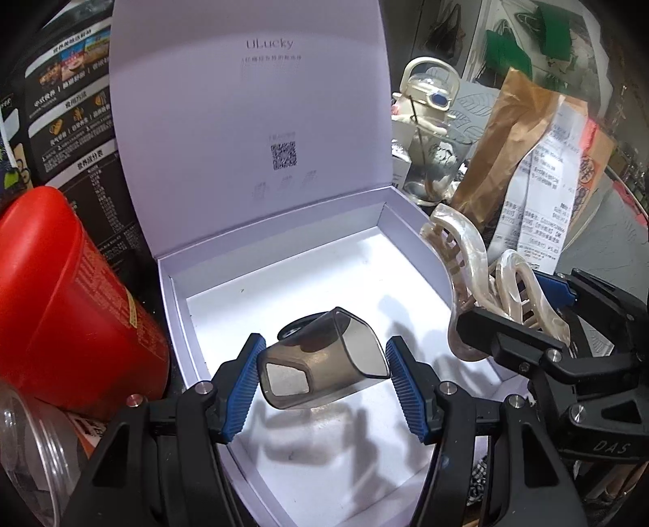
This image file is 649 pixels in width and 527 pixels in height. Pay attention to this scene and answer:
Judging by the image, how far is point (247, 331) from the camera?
0.605 ft

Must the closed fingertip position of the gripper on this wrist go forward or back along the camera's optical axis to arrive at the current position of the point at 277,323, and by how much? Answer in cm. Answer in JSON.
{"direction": "forward", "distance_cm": 6.1}

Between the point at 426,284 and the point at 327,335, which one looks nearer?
the point at 327,335

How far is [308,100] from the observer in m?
0.149

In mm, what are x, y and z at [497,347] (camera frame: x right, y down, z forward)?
(69, 29, 78)

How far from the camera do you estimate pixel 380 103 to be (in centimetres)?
17.7

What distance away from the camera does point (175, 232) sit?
0.492ft

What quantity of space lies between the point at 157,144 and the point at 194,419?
15.2 centimetres

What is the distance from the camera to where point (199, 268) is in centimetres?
17.8

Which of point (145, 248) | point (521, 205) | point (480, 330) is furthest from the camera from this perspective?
point (521, 205)

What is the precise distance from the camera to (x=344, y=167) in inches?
7.66

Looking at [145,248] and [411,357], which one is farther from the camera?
[145,248]

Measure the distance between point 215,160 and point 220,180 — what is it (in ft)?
0.047

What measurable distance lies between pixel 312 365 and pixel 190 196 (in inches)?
5.23

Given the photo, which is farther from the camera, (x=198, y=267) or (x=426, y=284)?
(x=426, y=284)

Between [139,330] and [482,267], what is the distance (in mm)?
200

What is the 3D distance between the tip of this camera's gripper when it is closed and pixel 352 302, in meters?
0.085

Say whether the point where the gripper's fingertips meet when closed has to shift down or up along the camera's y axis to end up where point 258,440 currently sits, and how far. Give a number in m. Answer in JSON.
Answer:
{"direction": "down", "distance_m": 0.077}

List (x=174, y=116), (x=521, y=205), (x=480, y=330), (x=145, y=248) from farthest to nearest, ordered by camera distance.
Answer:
(x=521, y=205)
(x=145, y=248)
(x=174, y=116)
(x=480, y=330)

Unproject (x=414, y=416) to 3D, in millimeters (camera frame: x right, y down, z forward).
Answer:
(32, 49, 72)

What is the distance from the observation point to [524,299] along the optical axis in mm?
108

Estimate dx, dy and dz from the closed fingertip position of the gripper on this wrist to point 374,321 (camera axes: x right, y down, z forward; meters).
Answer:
(0.043, 0.005, 0.072)

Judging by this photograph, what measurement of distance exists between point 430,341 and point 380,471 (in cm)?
11.6

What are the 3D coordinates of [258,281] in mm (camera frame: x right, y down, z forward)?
(-56, 6, 212)

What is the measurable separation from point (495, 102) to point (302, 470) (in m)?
0.387

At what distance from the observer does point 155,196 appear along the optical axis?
130 millimetres

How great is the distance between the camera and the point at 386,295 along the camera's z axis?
0.218m
